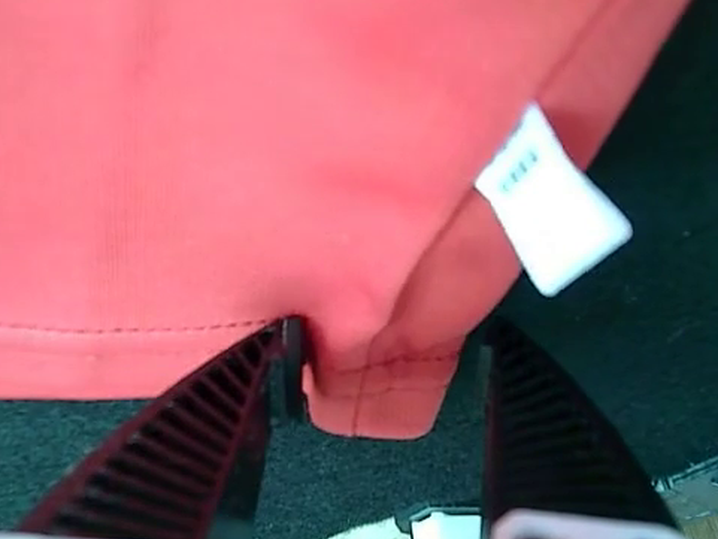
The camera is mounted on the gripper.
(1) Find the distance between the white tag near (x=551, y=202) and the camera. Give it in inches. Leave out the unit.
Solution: 3.7
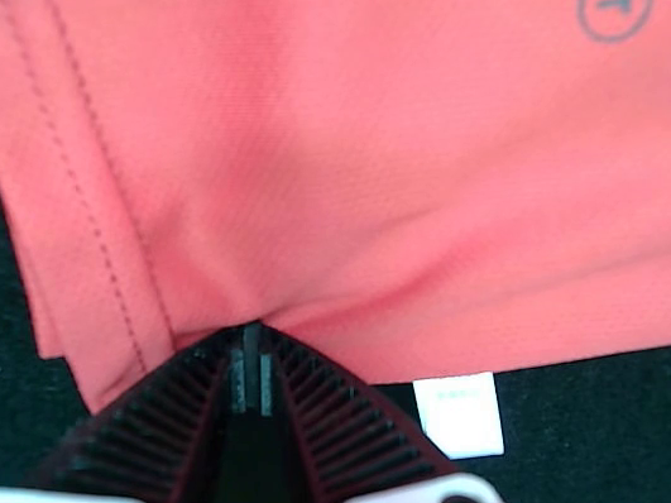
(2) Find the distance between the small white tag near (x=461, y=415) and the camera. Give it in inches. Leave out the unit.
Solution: 5.2
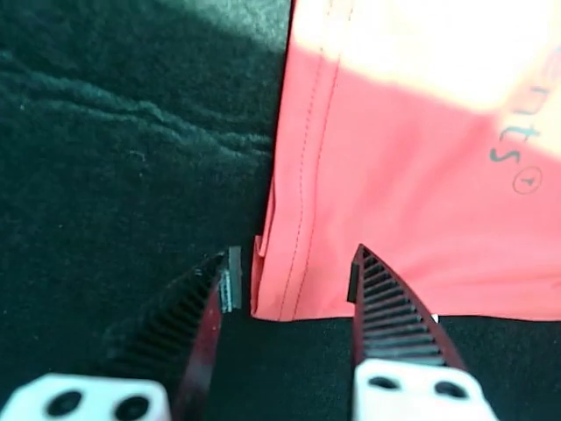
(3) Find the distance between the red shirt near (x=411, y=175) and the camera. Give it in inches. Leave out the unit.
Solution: 6.0
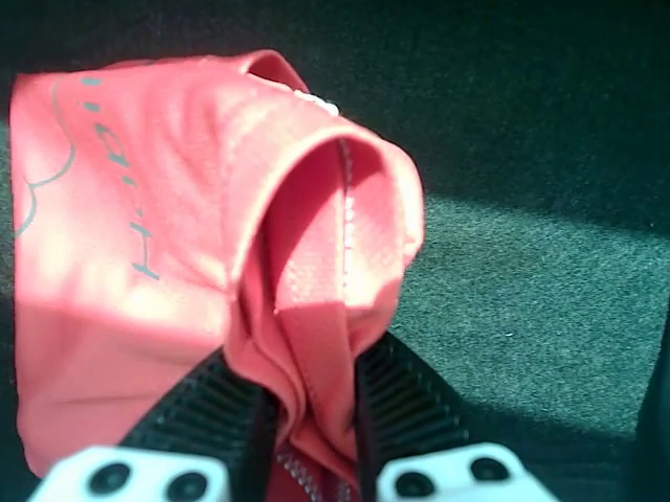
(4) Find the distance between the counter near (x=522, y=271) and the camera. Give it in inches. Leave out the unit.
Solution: 7.5
